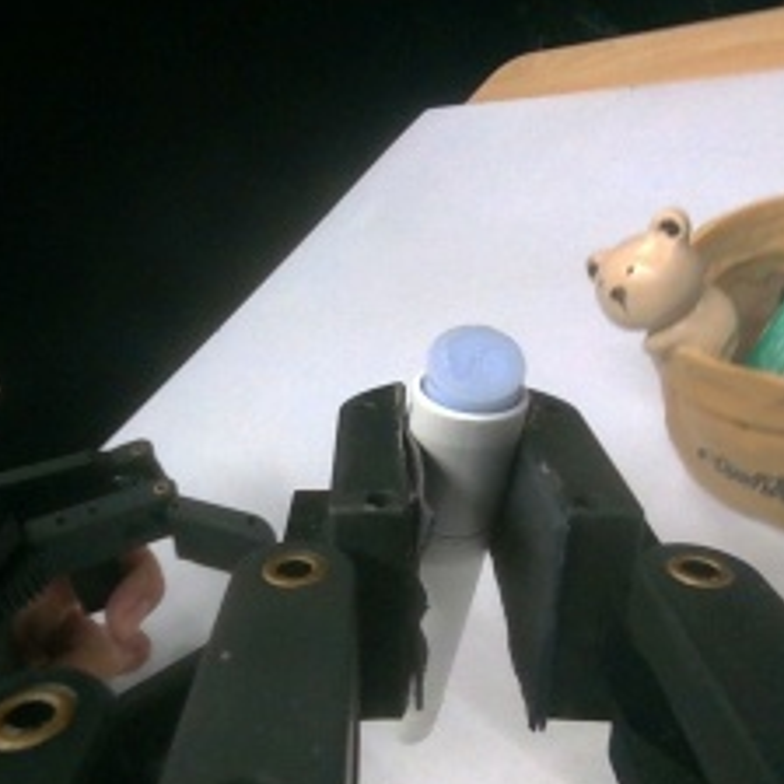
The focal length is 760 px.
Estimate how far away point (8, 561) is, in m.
0.23
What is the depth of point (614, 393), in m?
0.30
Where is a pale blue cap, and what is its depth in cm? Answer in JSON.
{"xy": [474, 372], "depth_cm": 8.9}
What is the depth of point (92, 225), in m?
1.01
